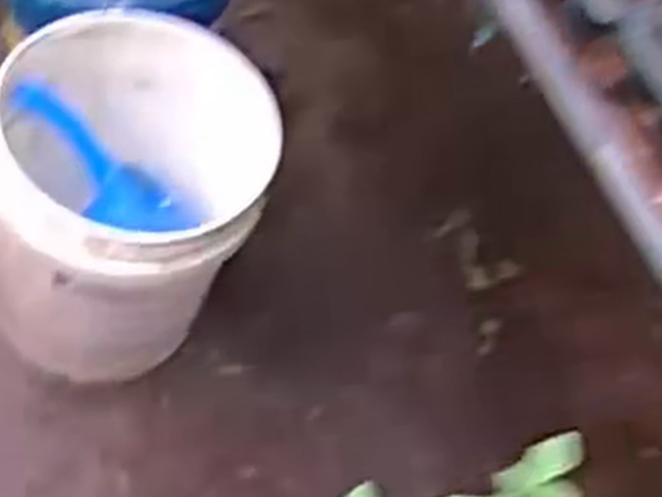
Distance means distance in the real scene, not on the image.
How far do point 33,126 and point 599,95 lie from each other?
2.326ft

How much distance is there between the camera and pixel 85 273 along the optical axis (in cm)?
116.7

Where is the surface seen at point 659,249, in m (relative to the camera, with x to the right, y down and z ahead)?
(0.157, 0.000, 0.657)

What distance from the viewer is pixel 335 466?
145.6 centimetres

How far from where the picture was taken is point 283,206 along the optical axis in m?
1.778

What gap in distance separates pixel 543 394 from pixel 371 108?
1.518 ft

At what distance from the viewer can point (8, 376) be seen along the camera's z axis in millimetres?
1360

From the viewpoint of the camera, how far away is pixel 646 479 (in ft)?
5.071

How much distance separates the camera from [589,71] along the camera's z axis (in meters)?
0.715

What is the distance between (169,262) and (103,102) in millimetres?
306

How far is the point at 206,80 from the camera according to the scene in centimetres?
131.0

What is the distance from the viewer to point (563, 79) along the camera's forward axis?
709 millimetres

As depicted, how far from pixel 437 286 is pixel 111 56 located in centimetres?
56.8

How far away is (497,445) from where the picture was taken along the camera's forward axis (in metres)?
1.571

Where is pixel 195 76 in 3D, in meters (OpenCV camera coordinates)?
(-0.145, -0.185, 1.322)

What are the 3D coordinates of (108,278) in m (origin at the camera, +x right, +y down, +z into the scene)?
(-0.212, 0.029, 1.173)

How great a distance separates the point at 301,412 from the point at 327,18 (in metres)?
0.629
